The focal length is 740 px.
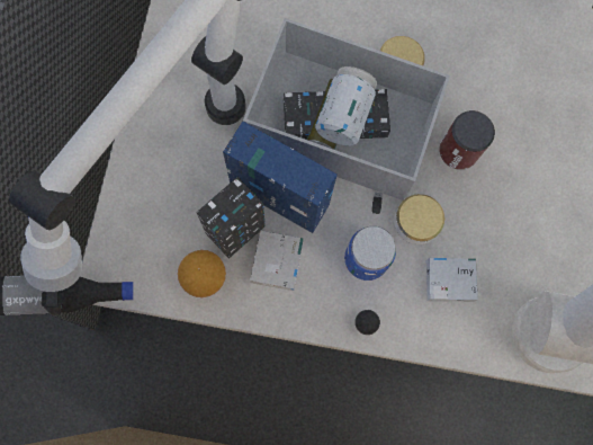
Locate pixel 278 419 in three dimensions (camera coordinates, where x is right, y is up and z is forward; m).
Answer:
(-0.047, -0.525, 1.980)

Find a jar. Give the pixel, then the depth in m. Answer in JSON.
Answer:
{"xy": [370, 252], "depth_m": 1.193}

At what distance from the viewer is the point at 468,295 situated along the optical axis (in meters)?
1.252

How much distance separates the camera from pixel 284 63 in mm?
1370

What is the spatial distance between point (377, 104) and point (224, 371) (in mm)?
983

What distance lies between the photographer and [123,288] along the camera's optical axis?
1.191 metres

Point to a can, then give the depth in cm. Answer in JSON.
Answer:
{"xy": [419, 219], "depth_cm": 127.5}

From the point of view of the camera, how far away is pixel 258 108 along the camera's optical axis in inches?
51.02

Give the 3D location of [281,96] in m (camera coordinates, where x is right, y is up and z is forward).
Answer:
(-0.026, 0.231, 1.355)

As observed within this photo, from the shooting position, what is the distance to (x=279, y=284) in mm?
1250

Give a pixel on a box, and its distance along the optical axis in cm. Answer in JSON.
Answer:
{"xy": [277, 260], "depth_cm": 125.9}

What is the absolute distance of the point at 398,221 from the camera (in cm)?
127.4

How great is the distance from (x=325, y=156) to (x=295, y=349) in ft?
2.987

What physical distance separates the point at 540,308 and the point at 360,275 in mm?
296

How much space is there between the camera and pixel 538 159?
4.403 ft

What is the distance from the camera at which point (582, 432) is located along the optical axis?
1.989 meters
